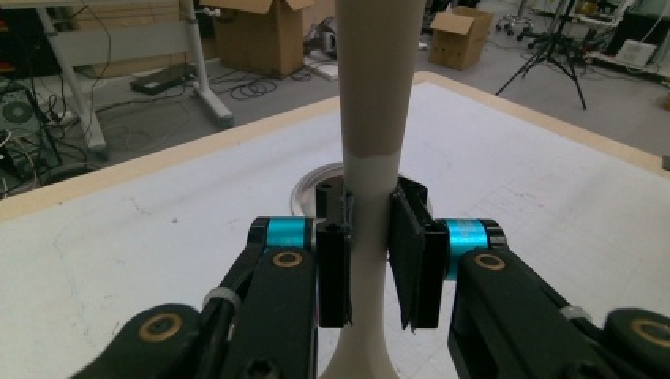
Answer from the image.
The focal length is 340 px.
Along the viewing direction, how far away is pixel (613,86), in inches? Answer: 102.5 inches
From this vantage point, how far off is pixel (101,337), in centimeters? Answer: 24.1 centimeters
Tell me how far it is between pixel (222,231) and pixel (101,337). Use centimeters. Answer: 12.2 centimeters
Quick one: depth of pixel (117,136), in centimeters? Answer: 163.3 centimeters
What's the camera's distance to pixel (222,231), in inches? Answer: 12.9 inches
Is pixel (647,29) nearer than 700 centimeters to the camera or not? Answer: yes
